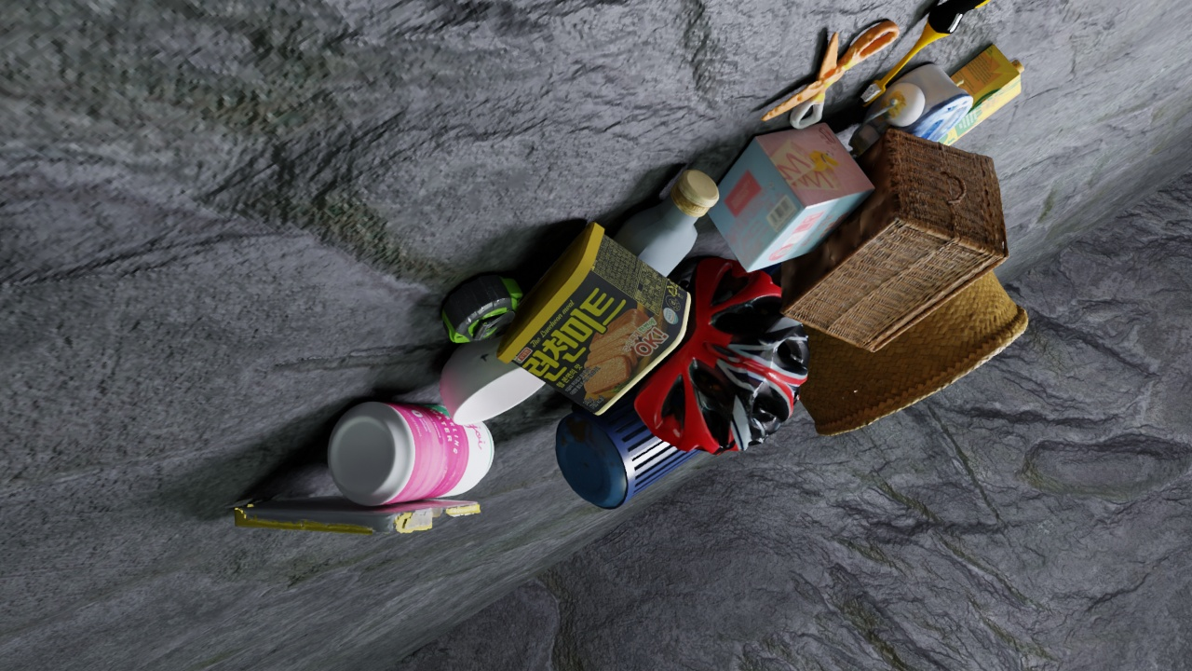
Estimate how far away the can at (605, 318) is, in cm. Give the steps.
Opposite edges: (623, 246), (525, 376)
Real span across the line of sight ≈ 13.2 cm
Apparent span = √((623 - 525)² + (376 - 246)²) = 163 px
Focal length ≈ 850 px
Depth = focal length × real span / apparent span = 850 × 13.2 / 163 = 68.8 cm
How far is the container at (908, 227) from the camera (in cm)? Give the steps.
Opposite edges: (974, 153), (837, 338)
Real span across the line of sight ≈ 21.5 cm
Apparent span = √((974 - 837)² + (338 - 153)²) = 230 px
Depth = focal length × real span / apparent span = 850 × 21.5 / 230 = 79.5 cm
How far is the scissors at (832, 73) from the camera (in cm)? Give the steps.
Opposite edges: (891, 20), (791, 125)
Real span across the line of sight ≈ 11.3 cm
Apparent span = √((891 - 791)² + (125 - 20)²) = 145 px
Depth = focal length × real span / apparent span = 850 × 11.3 / 145 = 66.2 cm
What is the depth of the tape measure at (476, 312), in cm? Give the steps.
Opposite edges: (441, 305), (518, 305)
Real span across the line of sight ≈ 6.0 cm
Apparent span = 518 - 441 = 77 px
Depth = focal length × real span / apparent span = 850 × 6.0 / 77 = 66.2 cm
